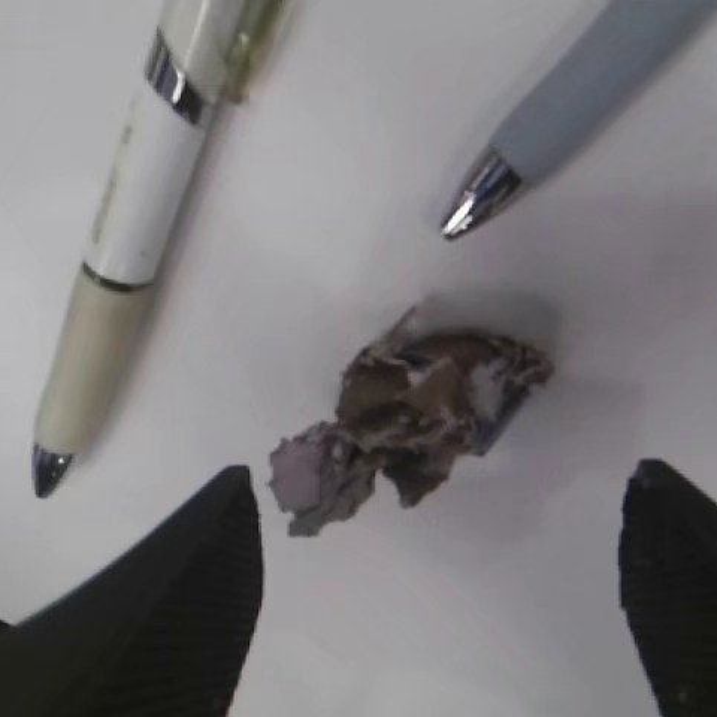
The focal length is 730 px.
The planar move that aligns the end effector with the cream pen is 49 mm left and 39 mm up.
The remaining forward travel before the fingers are even with the cream pen is 18 mm.
The separation between the fingertips and the crumpled paper scrap measures 13 mm.
